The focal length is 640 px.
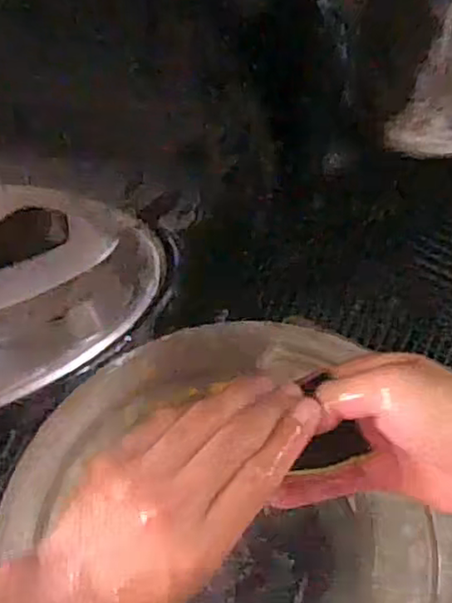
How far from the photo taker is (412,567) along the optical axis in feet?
1.583

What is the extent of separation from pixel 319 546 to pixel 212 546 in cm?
30.2

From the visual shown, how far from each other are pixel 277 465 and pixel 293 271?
1.477 ft

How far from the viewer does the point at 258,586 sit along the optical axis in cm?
52.9

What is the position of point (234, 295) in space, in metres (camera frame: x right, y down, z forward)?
(0.010, -0.001, 0.726)

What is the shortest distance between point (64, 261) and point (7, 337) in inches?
3.13

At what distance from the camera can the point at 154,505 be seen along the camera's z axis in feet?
0.904

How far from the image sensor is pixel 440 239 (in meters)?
0.765

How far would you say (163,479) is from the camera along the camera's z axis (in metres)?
0.283

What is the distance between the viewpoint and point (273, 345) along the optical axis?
0.424 metres

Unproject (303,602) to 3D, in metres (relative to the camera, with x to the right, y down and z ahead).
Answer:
(0.069, 0.268, 0.523)

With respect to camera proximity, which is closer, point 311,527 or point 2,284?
point 2,284

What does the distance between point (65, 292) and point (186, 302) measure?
0.942 ft

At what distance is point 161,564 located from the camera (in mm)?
272

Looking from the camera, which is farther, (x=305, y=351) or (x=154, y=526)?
(x=305, y=351)

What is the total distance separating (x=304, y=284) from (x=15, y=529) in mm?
454

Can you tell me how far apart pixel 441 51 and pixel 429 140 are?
0.090 m

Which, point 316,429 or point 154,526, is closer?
point 154,526

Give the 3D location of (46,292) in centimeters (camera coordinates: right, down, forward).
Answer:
(-11.4, -0.2, 41.6)

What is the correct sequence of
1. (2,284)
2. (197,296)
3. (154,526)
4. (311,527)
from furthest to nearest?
(197,296), (311,527), (2,284), (154,526)

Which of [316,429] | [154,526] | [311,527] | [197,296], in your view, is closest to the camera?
[154,526]

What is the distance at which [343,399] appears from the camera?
310 mm

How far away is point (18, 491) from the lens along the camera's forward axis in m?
0.372
